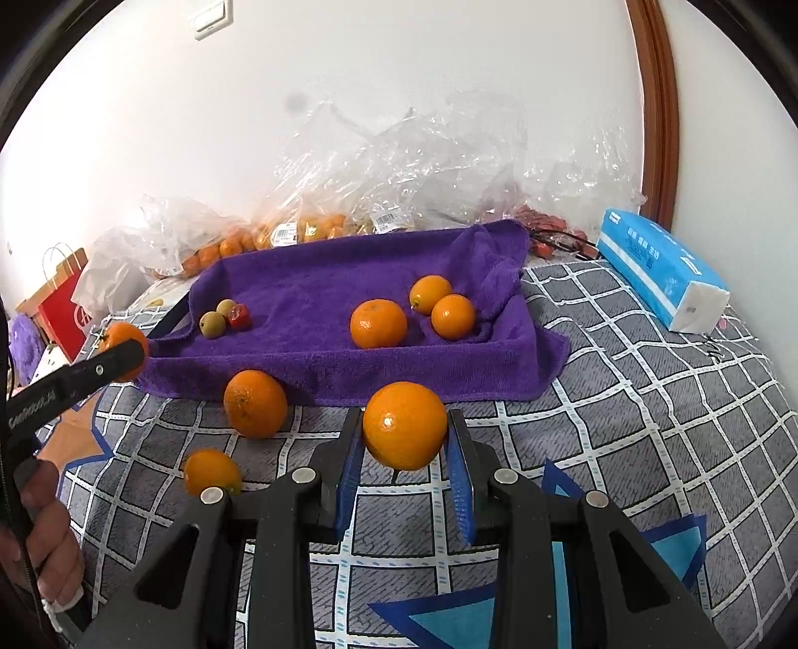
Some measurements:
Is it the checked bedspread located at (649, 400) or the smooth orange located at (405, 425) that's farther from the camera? checked bedspread
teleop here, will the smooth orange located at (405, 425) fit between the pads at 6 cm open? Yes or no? Yes
